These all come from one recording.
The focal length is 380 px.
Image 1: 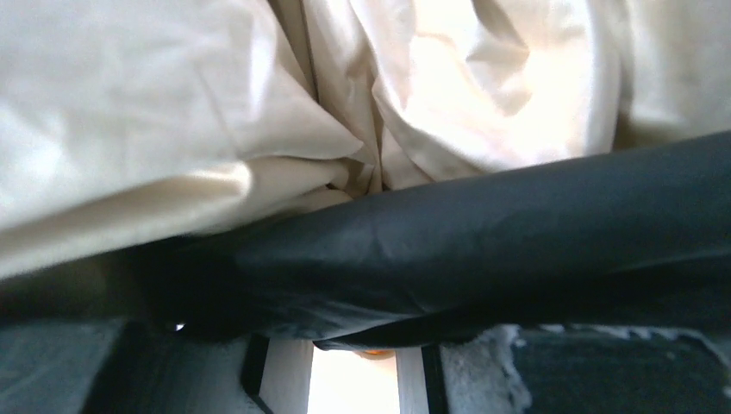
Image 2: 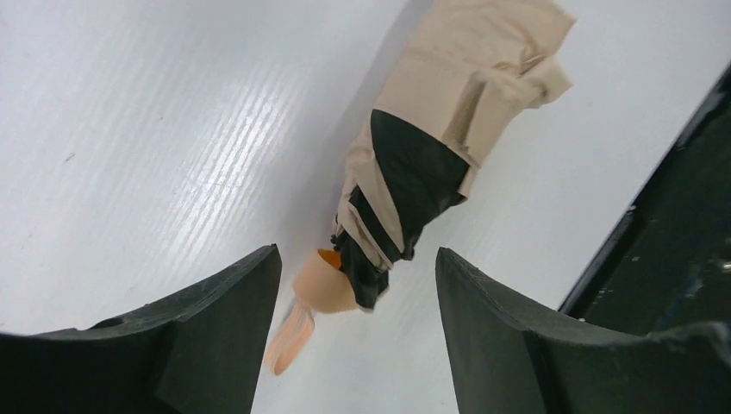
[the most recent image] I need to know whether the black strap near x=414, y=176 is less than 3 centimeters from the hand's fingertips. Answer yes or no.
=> no
